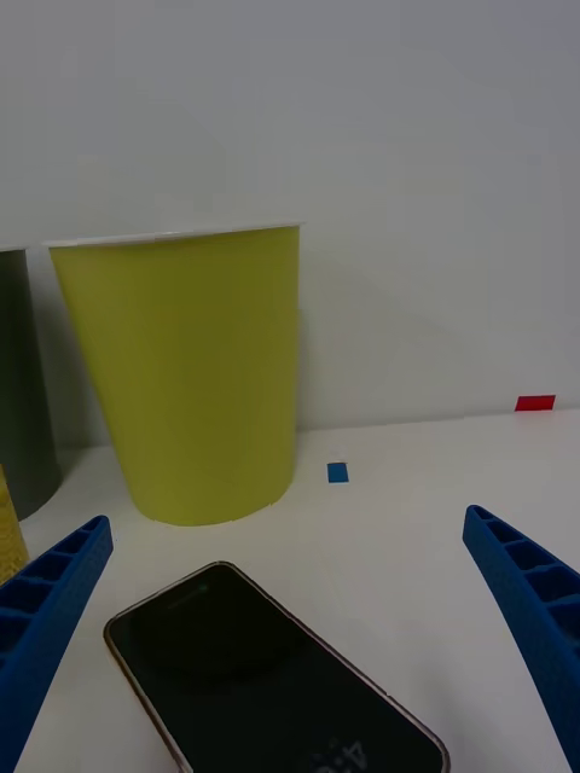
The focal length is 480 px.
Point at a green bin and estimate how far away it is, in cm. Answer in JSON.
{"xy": [192, 373], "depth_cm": 34.2}
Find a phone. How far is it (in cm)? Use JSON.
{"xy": [260, 675], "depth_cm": 21.3}
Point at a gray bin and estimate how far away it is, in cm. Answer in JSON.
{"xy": [18, 387], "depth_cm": 39.5}
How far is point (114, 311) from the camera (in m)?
0.323
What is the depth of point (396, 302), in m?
0.505
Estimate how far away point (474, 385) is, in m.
0.543
